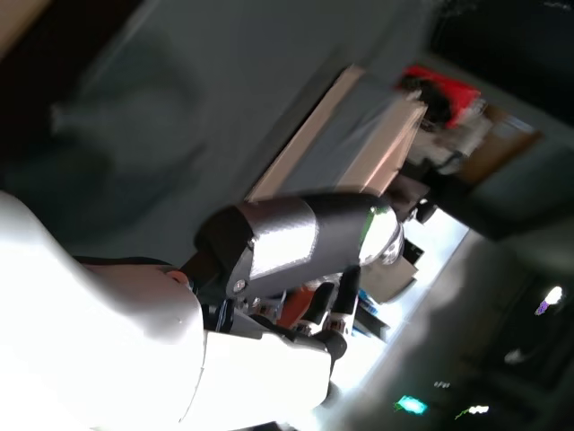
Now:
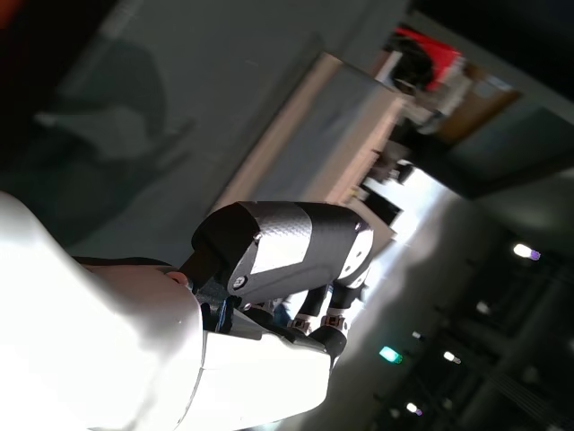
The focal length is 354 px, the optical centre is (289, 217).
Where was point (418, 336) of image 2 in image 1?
[445, 386]
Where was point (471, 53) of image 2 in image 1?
[489, 95]
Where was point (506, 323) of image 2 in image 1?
[541, 375]
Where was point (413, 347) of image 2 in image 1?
[441, 399]
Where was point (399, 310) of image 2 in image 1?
[423, 356]
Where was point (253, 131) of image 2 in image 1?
[275, 137]
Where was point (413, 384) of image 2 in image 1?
out of view
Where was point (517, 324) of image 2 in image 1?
[555, 377]
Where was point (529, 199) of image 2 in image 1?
[558, 241]
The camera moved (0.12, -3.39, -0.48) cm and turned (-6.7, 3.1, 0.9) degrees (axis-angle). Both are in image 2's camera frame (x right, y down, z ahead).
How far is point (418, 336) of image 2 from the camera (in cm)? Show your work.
In image 1: (445, 386)
Lens distortion: small
With the camera's turn undone = (445, 386) rotated by (6.7, -3.1, -0.9) degrees = (418, 333)
Disparity in y = 333 - 336 = -3 px, too small to triangulate
Depth ~ 502.2 cm
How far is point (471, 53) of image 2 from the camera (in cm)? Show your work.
In image 1: (489, 95)
Lens distortion: small
With the camera's turn undone = (489, 95) rotated by (6.7, -3.1, -0.9) degrees = (471, 48)
Disparity in y = 48 - 53 = -5 px, too small to triangulate
Depth ~ 296.3 cm
